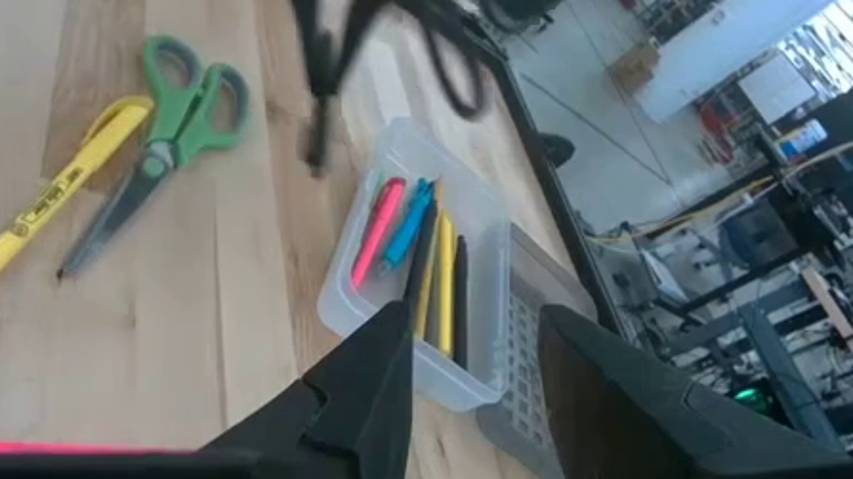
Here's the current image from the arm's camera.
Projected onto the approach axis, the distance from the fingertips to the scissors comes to 10 inches.
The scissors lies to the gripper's left.
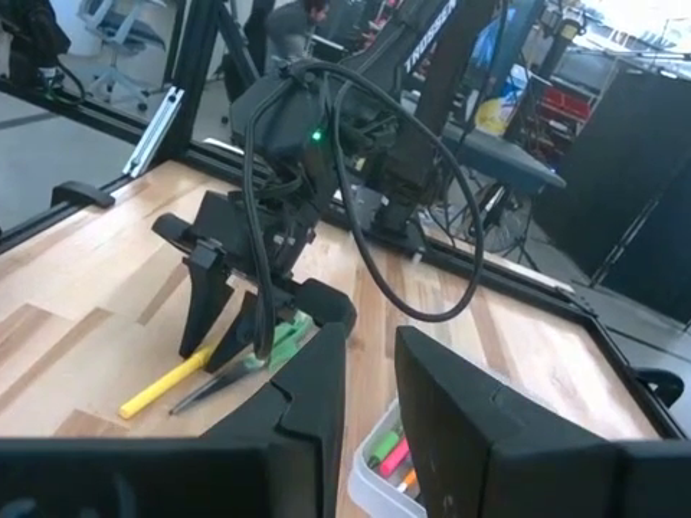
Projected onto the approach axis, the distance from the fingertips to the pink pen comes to 7 inches.
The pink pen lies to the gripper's right.
